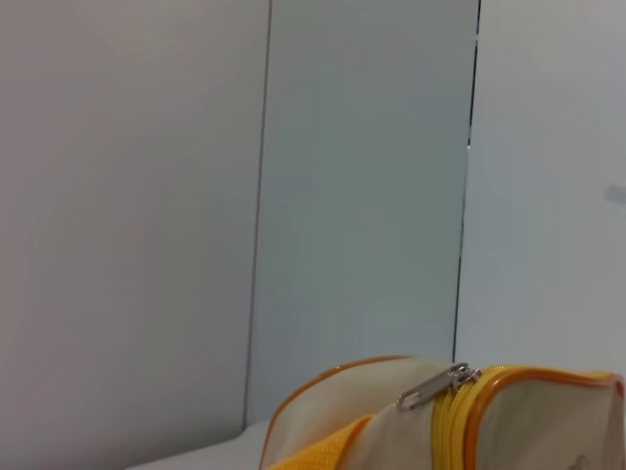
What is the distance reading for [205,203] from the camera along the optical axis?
563 millimetres

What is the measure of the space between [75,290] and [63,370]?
0.216ft

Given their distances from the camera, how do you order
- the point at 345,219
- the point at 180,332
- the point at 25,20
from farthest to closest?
the point at 345,219 > the point at 180,332 > the point at 25,20

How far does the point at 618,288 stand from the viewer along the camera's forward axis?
78.3 centimetres

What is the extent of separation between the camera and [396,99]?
772 mm

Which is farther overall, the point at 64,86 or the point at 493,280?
the point at 493,280

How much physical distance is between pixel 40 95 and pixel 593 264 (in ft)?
2.286

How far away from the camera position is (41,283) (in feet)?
1.523

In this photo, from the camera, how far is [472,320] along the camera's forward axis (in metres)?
0.923

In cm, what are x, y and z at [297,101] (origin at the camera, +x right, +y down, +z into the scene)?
(-0.9, -14.6, 64.0)

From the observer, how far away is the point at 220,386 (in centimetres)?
60.8

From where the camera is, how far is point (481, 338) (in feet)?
2.999

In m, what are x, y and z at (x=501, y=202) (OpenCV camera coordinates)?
(0.289, -0.053, 0.888)

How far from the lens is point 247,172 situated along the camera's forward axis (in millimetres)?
596

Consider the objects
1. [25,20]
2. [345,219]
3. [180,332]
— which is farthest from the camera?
[345,219]

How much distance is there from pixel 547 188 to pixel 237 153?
48.3 cm

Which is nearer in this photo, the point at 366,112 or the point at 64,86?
the point at 64,86

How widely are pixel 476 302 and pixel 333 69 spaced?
442 millimetres

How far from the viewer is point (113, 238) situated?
502 millimetres

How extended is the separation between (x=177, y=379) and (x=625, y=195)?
60.2cm

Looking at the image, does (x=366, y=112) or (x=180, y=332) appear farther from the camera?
(x=366, y=112)

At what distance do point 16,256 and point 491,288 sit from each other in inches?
26.52

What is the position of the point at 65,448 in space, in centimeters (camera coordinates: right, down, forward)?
(-19.8, 17.4, 49.5)
